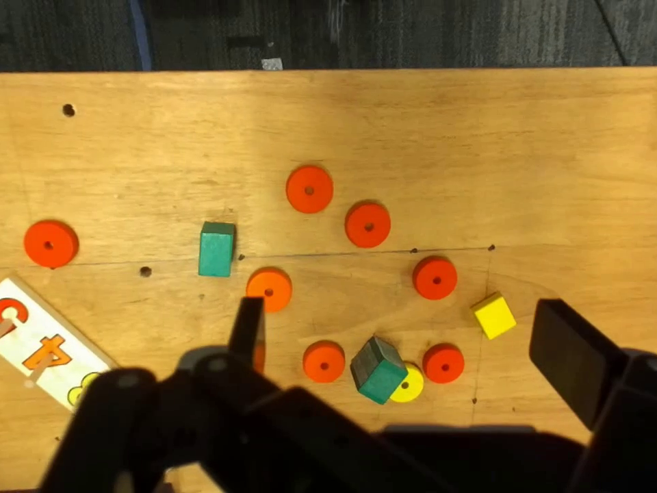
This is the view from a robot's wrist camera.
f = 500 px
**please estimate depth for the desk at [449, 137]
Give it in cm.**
40

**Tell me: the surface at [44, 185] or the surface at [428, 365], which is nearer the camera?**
surface at [44, 185]

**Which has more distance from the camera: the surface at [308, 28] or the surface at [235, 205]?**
surface at [308, 28]

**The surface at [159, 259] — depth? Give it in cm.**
40

